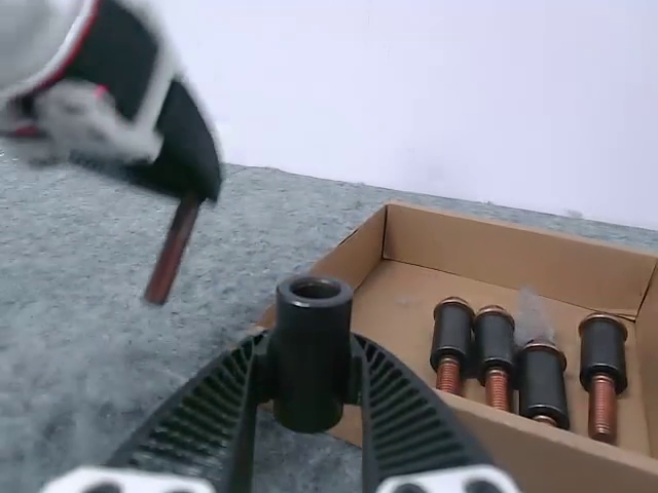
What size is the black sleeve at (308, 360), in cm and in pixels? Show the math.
True size: about 3.8 cm
Opposite edges: (307, 432), (310, 276)
Size in pixels = sqrt((310 - 307)^2 + (432 - 276)^2) = 156 px
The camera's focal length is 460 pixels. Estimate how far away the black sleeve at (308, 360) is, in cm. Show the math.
Depth = focal length * true size / size in pixels = 460 * 3.8 / 156 = 11.2 cm
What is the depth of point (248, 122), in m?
0.497
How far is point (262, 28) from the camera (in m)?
0.446
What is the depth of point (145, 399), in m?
0.200
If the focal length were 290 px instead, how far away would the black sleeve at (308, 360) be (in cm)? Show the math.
Depth = focal length * true size / size in pixels = 290 * 3.8 / 156 = 7.1 cm
